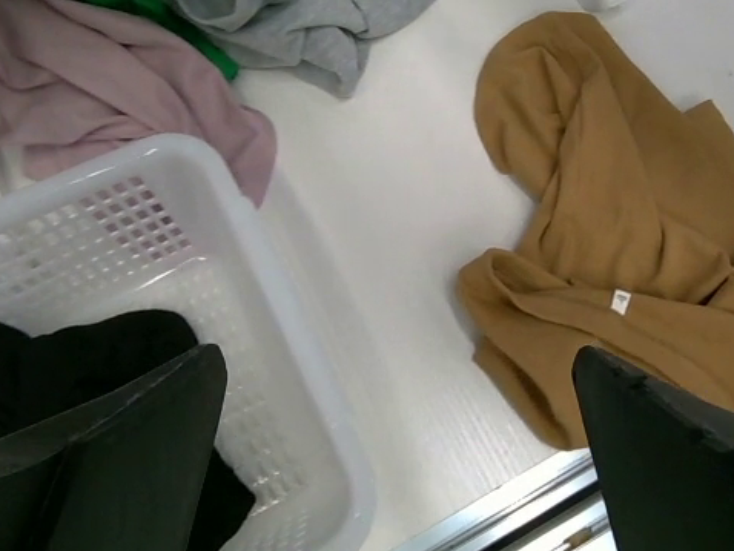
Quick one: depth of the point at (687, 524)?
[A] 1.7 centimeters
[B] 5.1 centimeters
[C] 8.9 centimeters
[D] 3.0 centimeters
[C]

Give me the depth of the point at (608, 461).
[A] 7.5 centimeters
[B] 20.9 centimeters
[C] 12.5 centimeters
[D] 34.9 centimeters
[C]

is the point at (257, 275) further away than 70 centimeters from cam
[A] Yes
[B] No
[B]

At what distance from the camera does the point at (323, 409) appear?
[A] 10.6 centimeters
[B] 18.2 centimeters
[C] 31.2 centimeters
[C]

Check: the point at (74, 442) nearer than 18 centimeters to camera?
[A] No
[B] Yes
[B]

